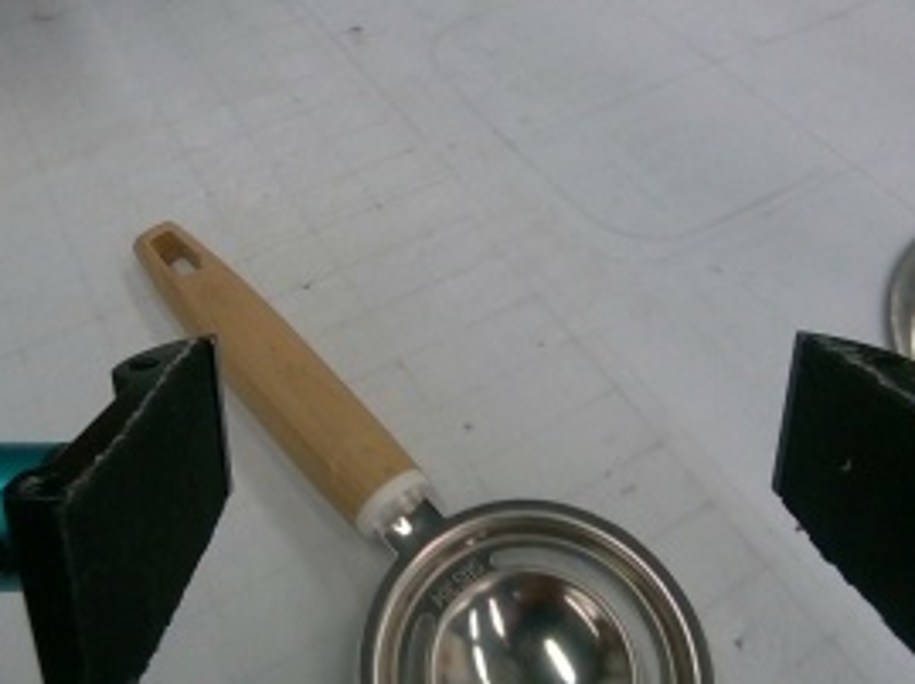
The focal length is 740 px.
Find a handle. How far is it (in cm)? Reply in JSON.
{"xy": [341, 447], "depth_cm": 17.2}
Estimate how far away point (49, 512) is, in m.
0.063
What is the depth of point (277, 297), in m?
0.225
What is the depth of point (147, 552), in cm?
7.7
